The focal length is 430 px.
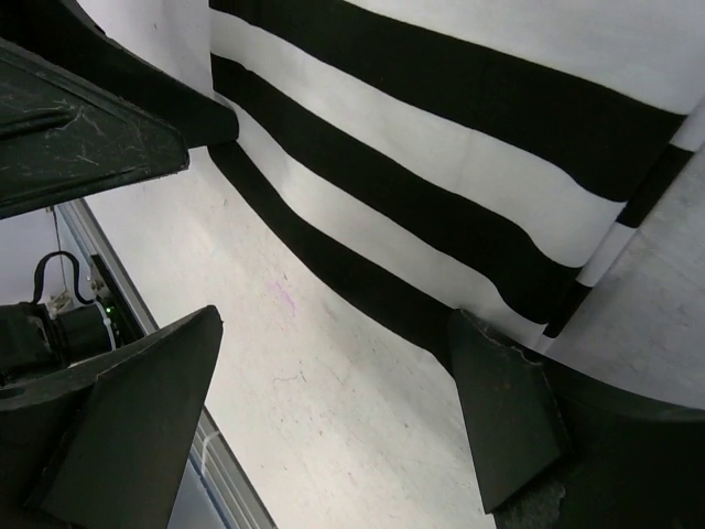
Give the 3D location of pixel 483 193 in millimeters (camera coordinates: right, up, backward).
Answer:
(39, 23, -128)

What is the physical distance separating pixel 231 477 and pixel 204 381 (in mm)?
290

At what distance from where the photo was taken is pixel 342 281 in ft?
0.631

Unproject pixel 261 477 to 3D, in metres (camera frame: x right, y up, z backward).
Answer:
(-0.069, -0.155, -0.322)

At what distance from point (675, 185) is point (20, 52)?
0.178 metres

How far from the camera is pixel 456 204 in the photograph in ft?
0.447

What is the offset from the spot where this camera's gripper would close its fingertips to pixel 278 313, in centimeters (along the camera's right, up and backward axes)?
(-3.6, -0.7, -9.4)

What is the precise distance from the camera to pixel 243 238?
0.252 meters

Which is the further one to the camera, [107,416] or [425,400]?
[425,400]

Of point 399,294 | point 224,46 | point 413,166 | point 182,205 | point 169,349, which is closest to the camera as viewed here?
point 169,349

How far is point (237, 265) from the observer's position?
0.872ft

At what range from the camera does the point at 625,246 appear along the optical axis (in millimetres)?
108

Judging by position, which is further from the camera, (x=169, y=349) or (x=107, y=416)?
(x=169, y=349)

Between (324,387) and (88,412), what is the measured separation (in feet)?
0.521

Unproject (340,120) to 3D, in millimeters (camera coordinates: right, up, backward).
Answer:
(-5, 57, -164)

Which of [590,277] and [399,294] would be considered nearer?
[590,277]

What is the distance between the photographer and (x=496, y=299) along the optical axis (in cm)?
13.4

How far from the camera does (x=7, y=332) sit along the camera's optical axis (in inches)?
16.78

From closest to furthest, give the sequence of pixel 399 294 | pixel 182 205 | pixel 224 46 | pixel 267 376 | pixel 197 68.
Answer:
pixel 399 294
pixel 224 46
pixel 197 68
pixel 267 376
pixel 182 205

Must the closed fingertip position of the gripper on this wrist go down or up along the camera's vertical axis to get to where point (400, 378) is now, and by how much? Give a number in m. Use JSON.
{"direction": "down", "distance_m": 0.029}

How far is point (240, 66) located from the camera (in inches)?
8.00

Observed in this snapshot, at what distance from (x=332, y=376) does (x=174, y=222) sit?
18.6 centimetres

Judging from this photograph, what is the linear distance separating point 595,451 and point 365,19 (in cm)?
13.7

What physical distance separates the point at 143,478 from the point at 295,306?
137mm

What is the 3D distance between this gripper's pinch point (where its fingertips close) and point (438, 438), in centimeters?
7.0

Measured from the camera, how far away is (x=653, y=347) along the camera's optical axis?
0.108m

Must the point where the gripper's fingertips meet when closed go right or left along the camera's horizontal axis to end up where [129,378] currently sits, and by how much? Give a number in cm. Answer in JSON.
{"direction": "left", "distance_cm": 4.0}
